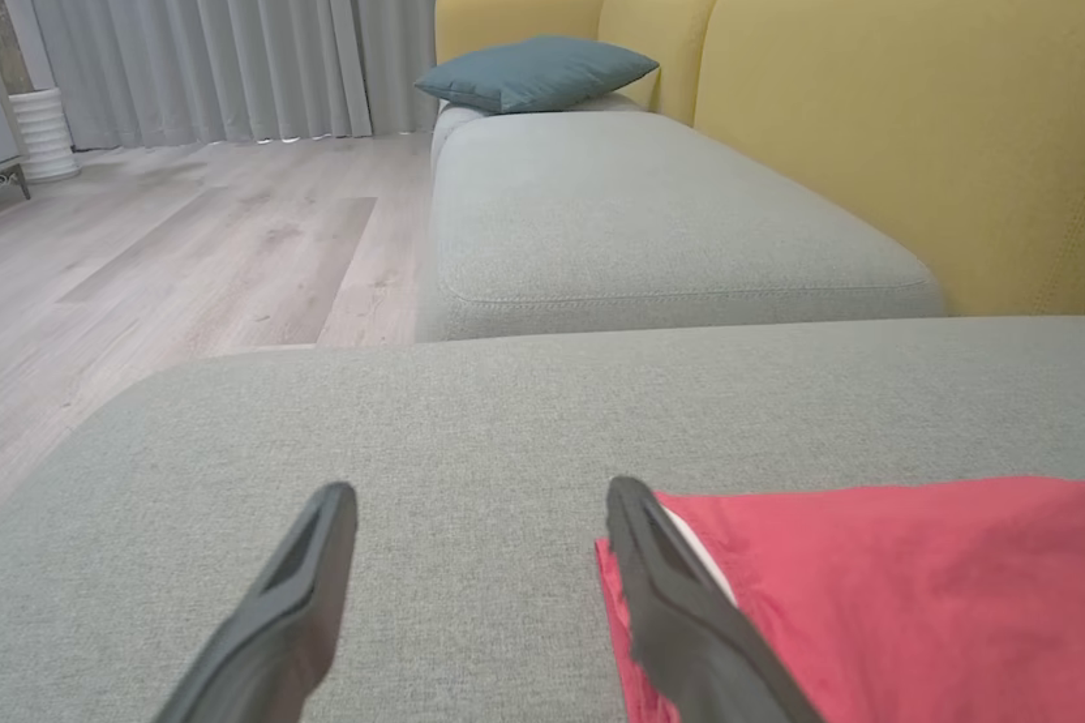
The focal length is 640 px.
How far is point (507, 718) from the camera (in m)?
0.222
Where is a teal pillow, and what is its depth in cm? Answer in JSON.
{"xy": [550, 72], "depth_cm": 155.2}
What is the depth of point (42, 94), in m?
2.690
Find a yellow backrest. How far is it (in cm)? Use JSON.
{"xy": [1037, 101], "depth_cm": 57.9}
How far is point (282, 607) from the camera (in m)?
0.077
